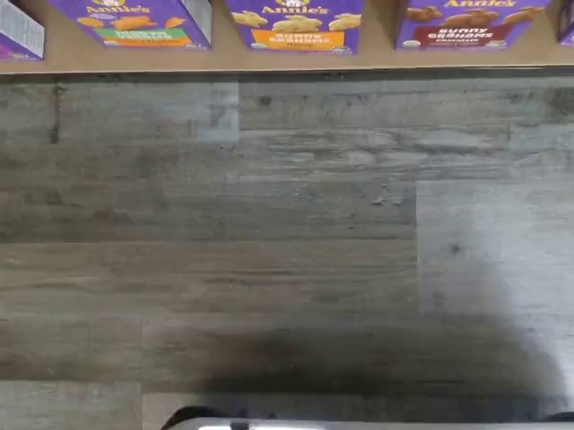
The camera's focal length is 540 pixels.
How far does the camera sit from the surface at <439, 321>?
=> about 74.2 cm
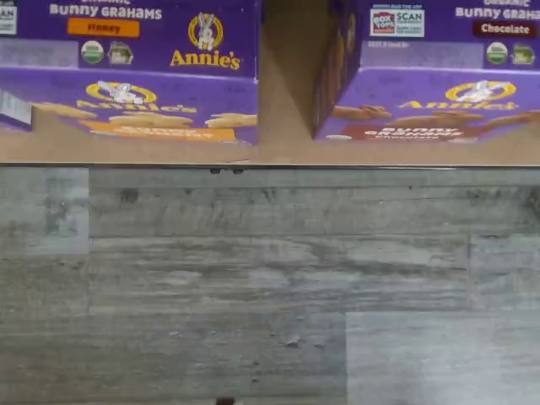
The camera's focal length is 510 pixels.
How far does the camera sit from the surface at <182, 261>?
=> about 49.4 cm
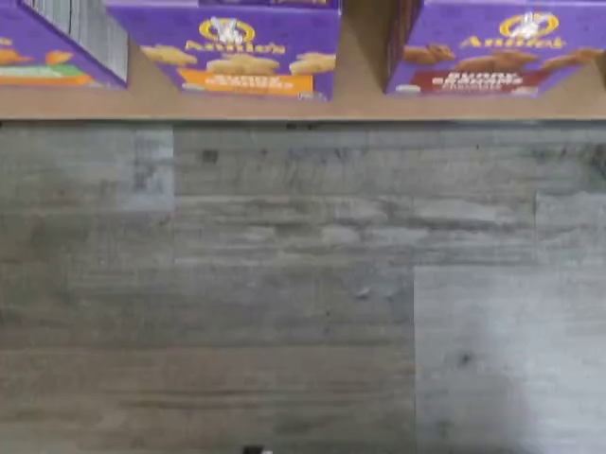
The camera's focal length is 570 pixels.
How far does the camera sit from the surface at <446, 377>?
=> about 58.6 cm
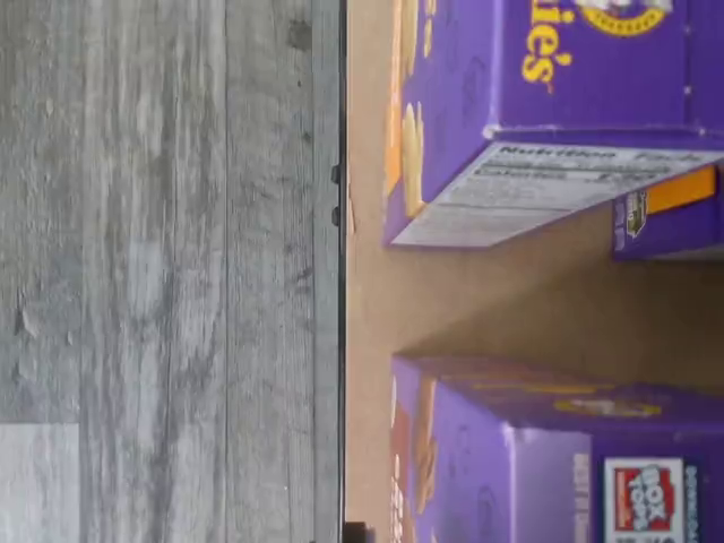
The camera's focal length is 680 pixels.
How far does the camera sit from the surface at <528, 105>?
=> about 10.9 cm
